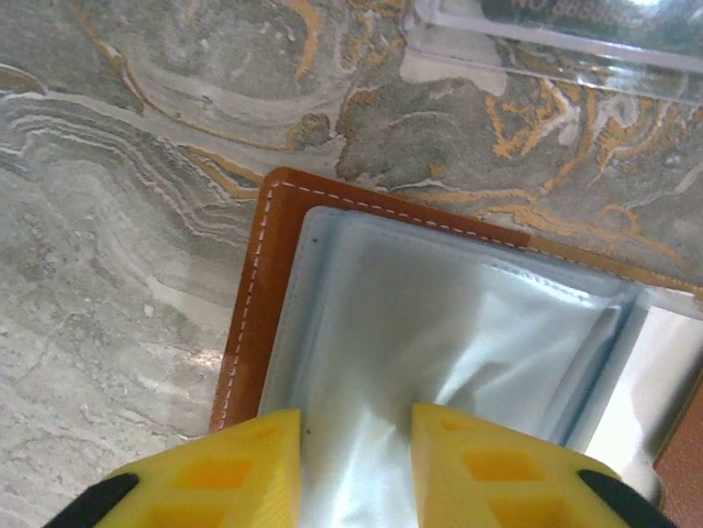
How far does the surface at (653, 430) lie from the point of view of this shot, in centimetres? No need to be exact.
10 centimetres or so.
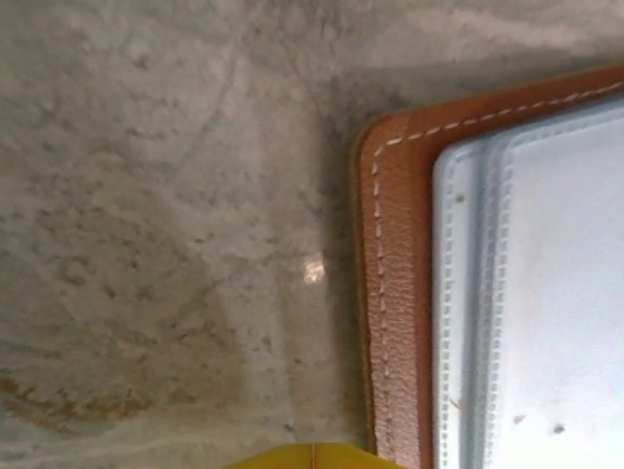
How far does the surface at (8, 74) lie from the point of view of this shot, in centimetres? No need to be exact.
6 centimetres or so.
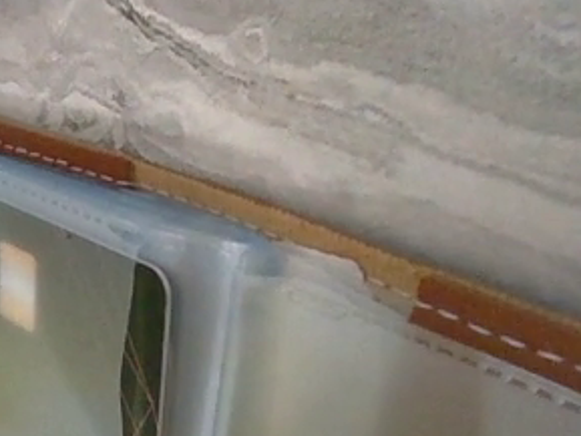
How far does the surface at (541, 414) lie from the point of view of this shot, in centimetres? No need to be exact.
7 centimetres or so.
